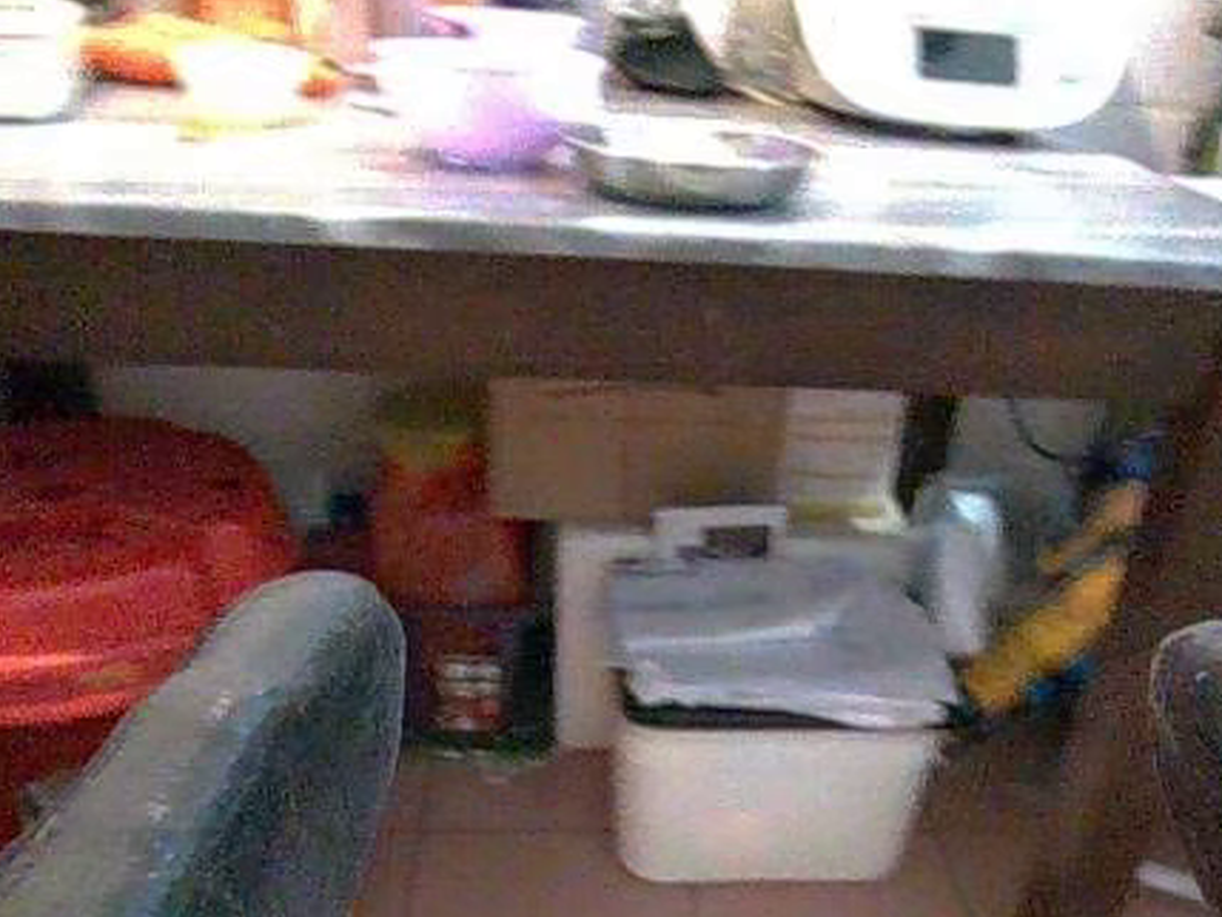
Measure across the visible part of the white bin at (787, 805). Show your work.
Real size ~ 30.1 cm
Endpoints: (617, 799), (919, 810)
Size in the image = sqrt((919 - 617)**2 + (810 - 799)**2) = 302 px
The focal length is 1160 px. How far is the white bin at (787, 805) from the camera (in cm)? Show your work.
Distance = focal length * real size / size in the image = 1160 * 30.1 / 302 = 115.6 cm
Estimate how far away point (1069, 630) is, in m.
1.158
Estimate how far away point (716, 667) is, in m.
1.074
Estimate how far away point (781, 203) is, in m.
0.688
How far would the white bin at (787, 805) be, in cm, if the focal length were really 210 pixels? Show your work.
Distance = focal length * real size / size in the image = 210 * 30.1 / 302 = 20.9 cm
